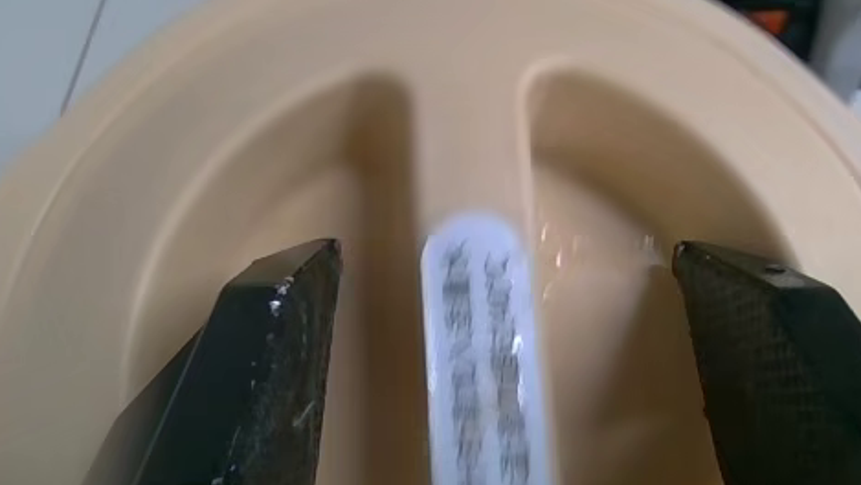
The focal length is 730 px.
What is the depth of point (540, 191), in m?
0.114
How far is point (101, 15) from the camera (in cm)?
31.4
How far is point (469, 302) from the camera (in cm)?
8.0
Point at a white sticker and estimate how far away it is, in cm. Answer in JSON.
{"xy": [489, 443], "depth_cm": 7.3}
